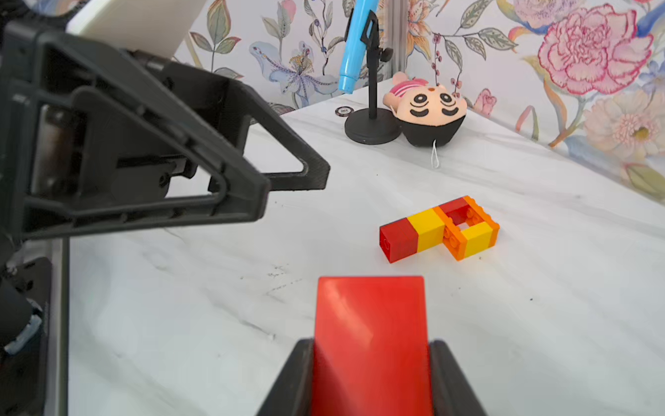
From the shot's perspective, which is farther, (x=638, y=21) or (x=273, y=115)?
(x=638, y=21)

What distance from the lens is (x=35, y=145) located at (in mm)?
122

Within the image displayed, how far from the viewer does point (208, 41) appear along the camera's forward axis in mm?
642

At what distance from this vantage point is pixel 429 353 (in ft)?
0.284

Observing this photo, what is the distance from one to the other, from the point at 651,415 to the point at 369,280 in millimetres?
353

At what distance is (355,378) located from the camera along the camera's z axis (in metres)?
0.082

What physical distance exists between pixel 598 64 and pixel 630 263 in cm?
29.1

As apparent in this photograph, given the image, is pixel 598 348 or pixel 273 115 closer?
pixel 273 115

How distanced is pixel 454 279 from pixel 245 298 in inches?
9.58

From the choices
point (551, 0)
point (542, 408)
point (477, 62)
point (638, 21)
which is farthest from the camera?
point (477, 62)

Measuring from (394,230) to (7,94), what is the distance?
1.140 ft

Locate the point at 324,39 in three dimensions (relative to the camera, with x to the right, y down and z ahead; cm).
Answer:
(-1.6, -36.6, 75.2)

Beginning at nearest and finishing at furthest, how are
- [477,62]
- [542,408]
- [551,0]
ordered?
[542,408]
[551,0]
[477,62]

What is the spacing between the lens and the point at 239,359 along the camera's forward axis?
0.356 m

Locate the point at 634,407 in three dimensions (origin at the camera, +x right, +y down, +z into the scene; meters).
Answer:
(0.264, 0.162, 0.279)

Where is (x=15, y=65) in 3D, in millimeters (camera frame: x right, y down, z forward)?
(-104, -45, 120)

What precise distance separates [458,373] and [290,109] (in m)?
0.773

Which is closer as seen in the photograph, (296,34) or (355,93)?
(296,34)

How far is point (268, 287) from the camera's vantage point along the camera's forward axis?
411mm

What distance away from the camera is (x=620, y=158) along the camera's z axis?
1.605 feet

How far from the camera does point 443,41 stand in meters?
0.707

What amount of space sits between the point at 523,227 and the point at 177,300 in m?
0.441

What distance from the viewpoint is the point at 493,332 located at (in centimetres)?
34.0
